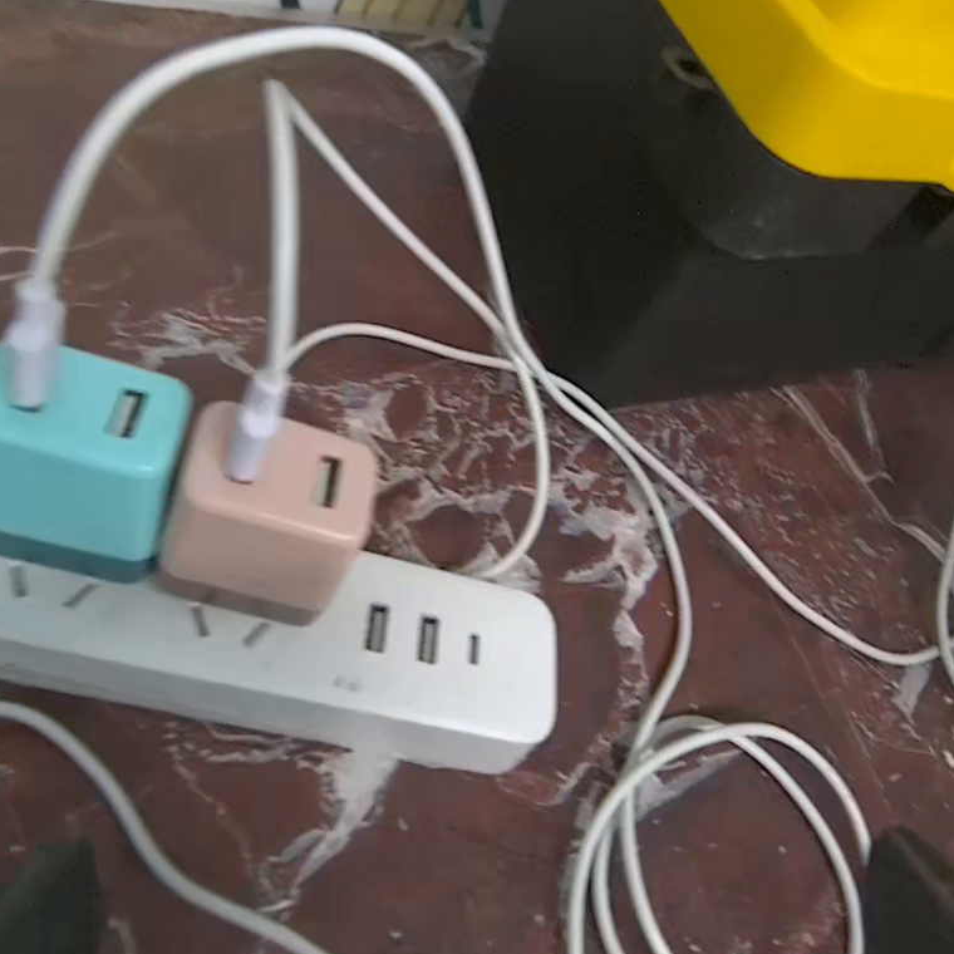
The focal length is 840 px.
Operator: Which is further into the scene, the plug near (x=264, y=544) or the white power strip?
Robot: My answer is the white power strip.
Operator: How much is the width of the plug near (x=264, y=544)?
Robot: It's about 40 millimeters across.
